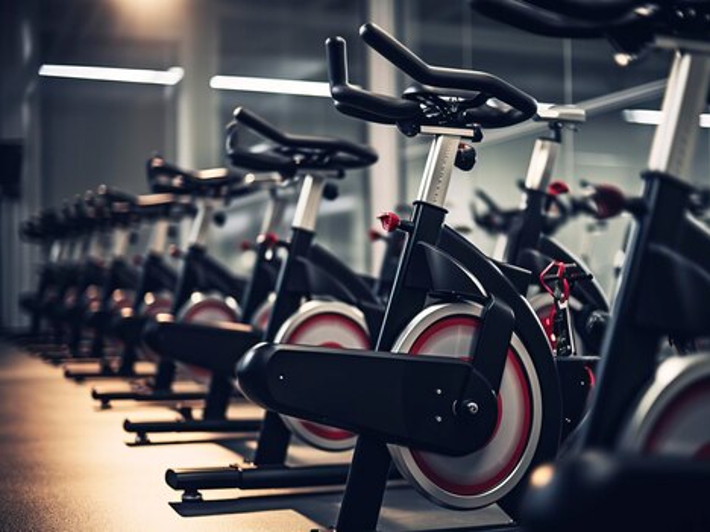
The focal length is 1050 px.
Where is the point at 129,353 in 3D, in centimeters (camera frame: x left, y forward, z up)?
(130, 612, -51)

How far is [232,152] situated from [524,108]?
1.20 m

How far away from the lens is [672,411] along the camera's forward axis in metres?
1.47

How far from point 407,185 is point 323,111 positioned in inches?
50.5

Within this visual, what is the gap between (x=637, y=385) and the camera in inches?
58.6

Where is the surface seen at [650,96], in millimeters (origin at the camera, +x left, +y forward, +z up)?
(-1664, 5861, 959)

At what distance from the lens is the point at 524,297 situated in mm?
2352

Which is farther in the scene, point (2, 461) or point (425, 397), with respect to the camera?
point (2, 461)

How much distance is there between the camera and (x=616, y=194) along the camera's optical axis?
5.04 feet

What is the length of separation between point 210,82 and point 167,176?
534 cm

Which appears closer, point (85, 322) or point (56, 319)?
point (85, 322)

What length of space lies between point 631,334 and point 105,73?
10308 millimetres

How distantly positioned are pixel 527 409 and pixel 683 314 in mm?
851

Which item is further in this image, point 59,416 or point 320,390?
point 59,416

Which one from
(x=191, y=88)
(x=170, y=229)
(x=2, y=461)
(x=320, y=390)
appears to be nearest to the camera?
(x=320, y=390)

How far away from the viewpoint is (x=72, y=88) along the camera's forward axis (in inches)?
444

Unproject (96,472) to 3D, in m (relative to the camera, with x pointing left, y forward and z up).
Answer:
(0.82, 3.37, -0.65)

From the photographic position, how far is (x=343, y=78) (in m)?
2.25

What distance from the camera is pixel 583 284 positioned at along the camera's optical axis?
10.4ft

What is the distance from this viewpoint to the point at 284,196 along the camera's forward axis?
13.3ft

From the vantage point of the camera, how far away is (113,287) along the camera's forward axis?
22.3 feet

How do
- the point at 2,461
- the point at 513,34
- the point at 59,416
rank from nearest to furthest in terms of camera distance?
the point at 2,461 < the point at 59,416 < the point at 513,34

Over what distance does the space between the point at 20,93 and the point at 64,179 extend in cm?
103
